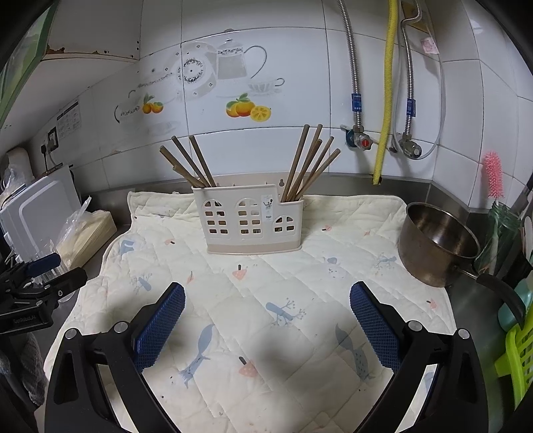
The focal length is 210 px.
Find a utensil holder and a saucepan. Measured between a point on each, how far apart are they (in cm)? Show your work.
Utensil holder: at (243, 220), depth ≈ 36.9 cm
Saucepan: at (437, 250), depth ≈ 24.2 cm
Offset across the image ≈ 32.1 cm
Depth offset = 36.9 − 24.2 = 12.7 cm
Total distance = √(offset across the image² + depth offset²) = √(32.1² + 12.7²) = 34.5 cm
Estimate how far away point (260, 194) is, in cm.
34.2
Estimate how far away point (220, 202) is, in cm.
34.7
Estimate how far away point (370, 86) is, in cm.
33.8
